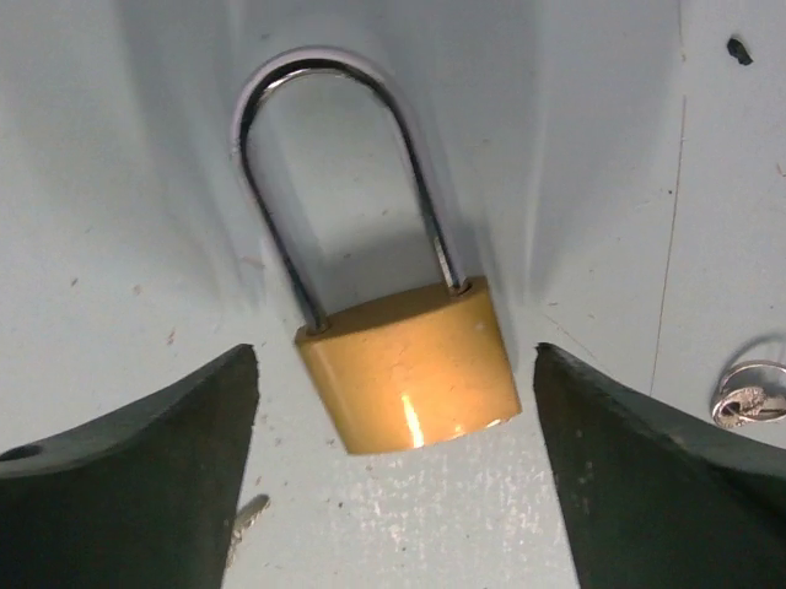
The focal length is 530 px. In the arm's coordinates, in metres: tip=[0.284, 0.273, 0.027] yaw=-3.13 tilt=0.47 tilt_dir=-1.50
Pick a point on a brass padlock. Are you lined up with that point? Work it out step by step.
Brass padlock: pixel (410, 382)
Going straight down, the gripper lands at: (396, 357)
Offset right in the image ≈ 0.004 m
Offset up in the image ≈ -0.006 m
Image right, in the arm's axes = (cos(yaw), sin(yaw)) = (cos(-3.13), sin(-3.13)) = (-1.000, -0.012)
Image up, in the arm's axes = (-sin(yaw), cos(yaw)) = (0.012, -1.000)
Move = offset right × image right + offset up × image up = 0.004 × (-1.000, -0.012) + (-0.006) × (0.012, -1.000) = (-0.004, 0.006) m
New position = tip + move = (0.284, 0.273) + (-0.004, 0.006) = (0.280, 0.279) m
Length of the move = √((-0.004)² + 0.006²) = 0.007 m
Lined up (within 0.02 m)? 0.007 < 0.02, so yes
